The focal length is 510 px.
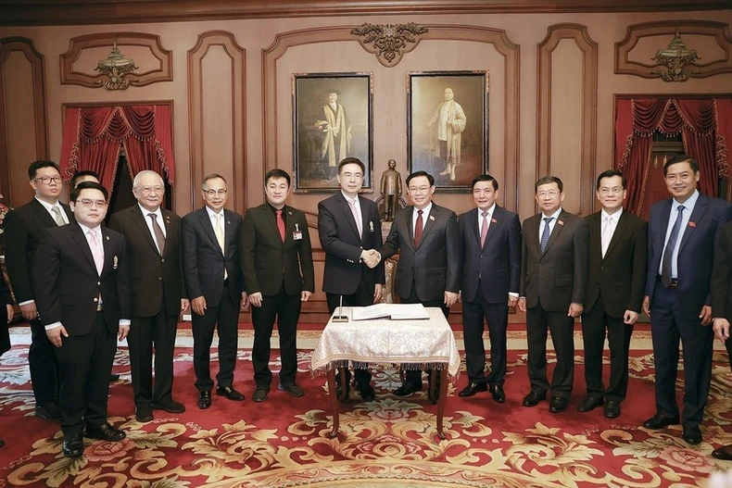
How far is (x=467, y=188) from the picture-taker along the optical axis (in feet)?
20.7

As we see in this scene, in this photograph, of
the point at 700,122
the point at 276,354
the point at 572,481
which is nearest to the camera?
the point at 572,481

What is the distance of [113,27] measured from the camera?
646cm

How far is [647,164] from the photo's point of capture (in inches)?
244

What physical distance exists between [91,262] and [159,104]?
4.31 meters

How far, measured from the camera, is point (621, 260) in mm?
3188

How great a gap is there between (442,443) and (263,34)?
5401 mm

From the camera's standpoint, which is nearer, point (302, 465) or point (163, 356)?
point (302, 465)

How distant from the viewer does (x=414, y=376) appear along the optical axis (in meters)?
3.65

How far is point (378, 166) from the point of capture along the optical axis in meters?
6.38

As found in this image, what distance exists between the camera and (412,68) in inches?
248

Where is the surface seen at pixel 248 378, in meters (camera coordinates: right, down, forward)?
(-0.93, 1.07, 4.03)

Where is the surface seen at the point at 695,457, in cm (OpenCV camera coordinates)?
(173, 112, 266)

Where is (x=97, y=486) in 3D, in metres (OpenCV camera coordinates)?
(-1.26, 1.14, 2.39)

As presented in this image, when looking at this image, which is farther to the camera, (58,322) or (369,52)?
(369,52)

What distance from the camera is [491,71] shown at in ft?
20.5

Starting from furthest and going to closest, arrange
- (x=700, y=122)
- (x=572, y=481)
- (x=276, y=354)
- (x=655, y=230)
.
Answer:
(x=700, y=122) → (x=276, y=354) → (x=655, y=230) → (x=572, y=481)

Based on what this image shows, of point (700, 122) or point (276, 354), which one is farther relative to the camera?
point (700, 122)

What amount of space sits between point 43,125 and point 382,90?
4377 mm

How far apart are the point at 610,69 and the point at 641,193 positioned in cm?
155

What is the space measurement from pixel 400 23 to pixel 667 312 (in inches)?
187

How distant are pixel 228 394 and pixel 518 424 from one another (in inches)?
76.7

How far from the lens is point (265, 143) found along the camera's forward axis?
641cm
